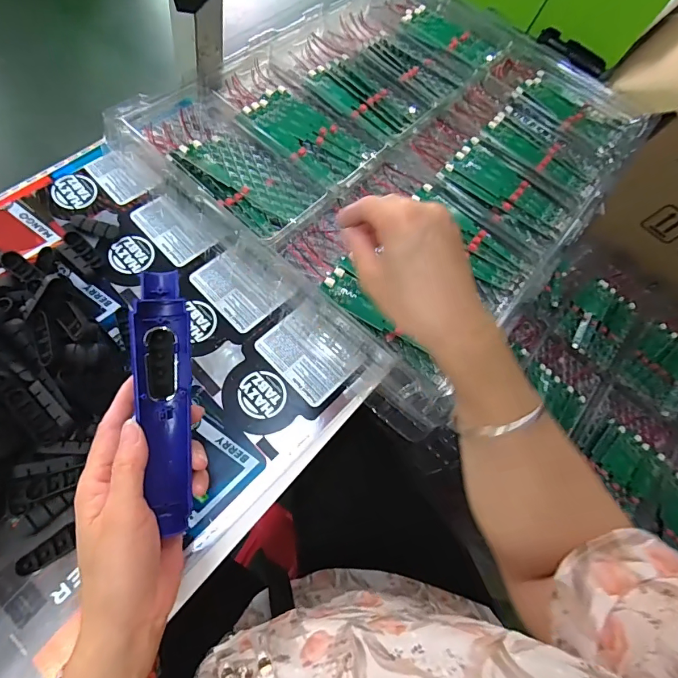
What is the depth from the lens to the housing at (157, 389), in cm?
29.3
